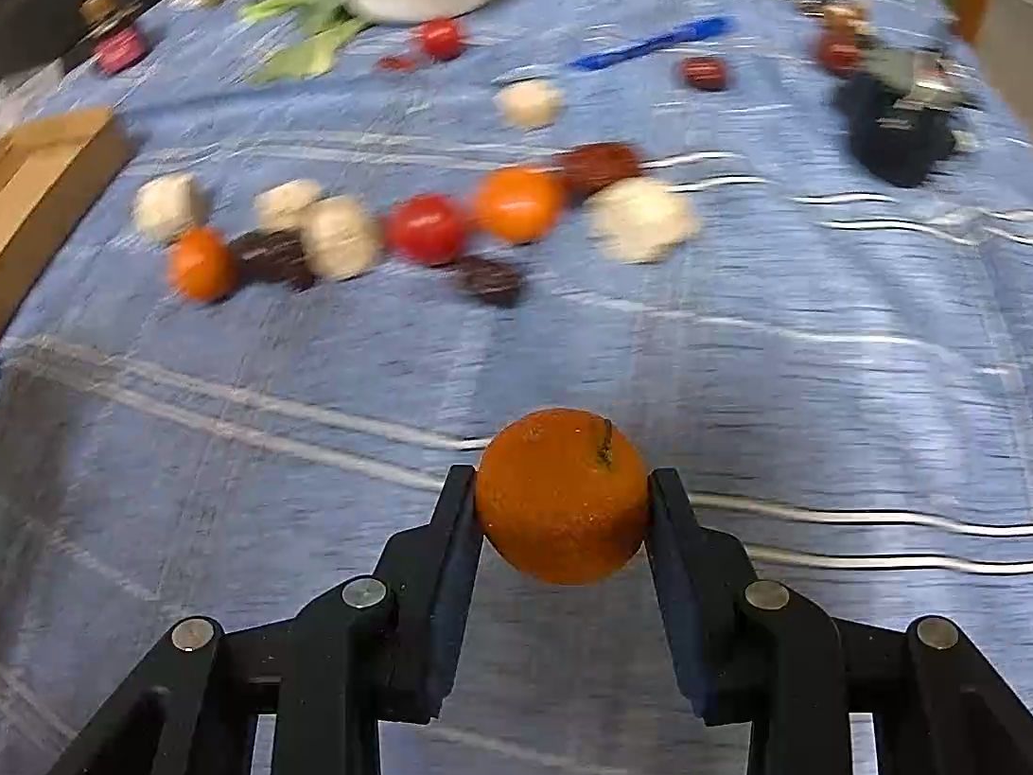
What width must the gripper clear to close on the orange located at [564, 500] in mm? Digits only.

32

